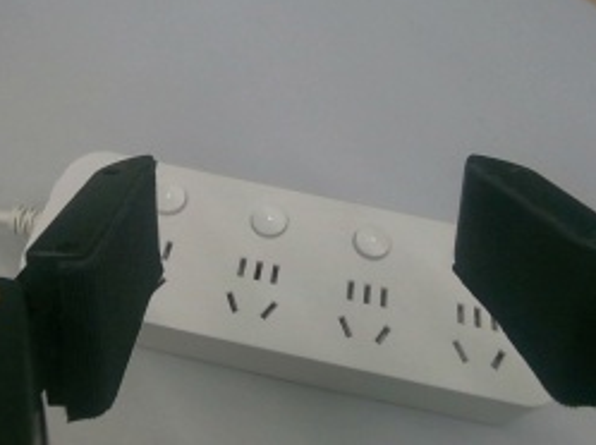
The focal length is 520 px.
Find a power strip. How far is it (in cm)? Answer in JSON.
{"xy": [312, 295], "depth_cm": 19.6}
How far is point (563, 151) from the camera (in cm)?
29.3
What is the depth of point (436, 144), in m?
0.286
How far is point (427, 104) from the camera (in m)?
0.304
